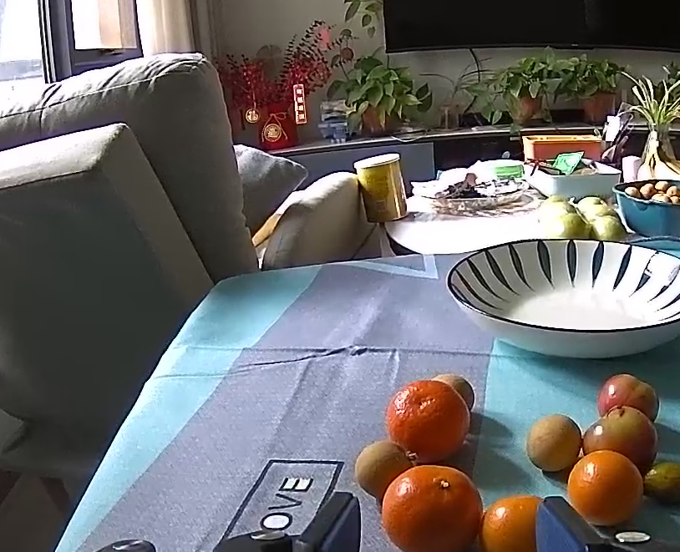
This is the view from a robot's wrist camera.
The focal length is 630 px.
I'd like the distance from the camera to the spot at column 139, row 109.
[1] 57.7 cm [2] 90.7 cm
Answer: [1]
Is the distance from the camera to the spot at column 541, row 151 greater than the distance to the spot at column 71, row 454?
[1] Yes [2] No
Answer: [1]
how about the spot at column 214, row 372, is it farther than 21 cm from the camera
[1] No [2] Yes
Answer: [2]
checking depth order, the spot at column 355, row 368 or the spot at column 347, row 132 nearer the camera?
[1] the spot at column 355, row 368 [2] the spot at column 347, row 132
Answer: [1]
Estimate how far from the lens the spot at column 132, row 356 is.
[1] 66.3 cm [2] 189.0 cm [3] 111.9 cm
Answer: [1]
